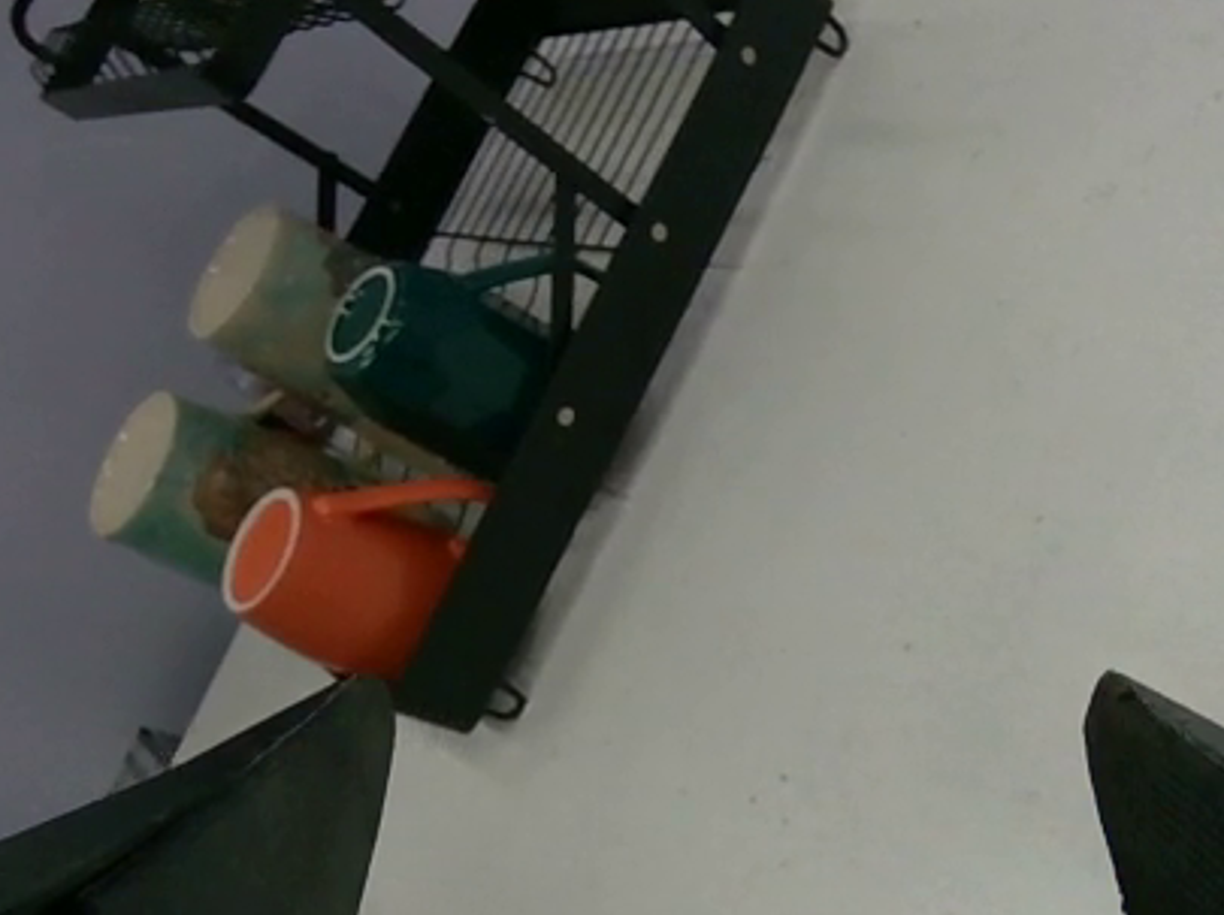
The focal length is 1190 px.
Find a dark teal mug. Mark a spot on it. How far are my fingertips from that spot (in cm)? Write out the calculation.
Where the fingertips would meet: at (732, 672), depth ≈ 14.9 cm
Dark teal mug: at (427, 357), depth ≈ 50.1 cm
Forward = object depth - fingertip depth = 50.1 - 14.9 = 35.2 cm
Right of the fingertips ≈ -13.2 cm
Down from the fingertips ≈ -9.0 cm
Straight-line distance = sqrt(forward^2 + right^2 + down^2) = sqrt(35.2^2 + (-13.2)^2 + (-9.0)^2) = 38.7 cm
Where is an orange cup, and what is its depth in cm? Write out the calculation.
Pixel: (340, 578)
Opposite edges: (256, 503), (442, 592)
Span in pixels = sqrt((442 - 256)^2 + (592 - 503)^2) = 206 px
Real span ≈ 8.9 cm
Distance = focal length * real span / span in pixels = 1190 * 8.9 / 206 = 51.4 cm
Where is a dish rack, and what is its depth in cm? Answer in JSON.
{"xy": [602, 110], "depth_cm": 69.7}
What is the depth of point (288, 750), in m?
0.115
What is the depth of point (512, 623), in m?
0.539
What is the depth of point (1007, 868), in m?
0.371
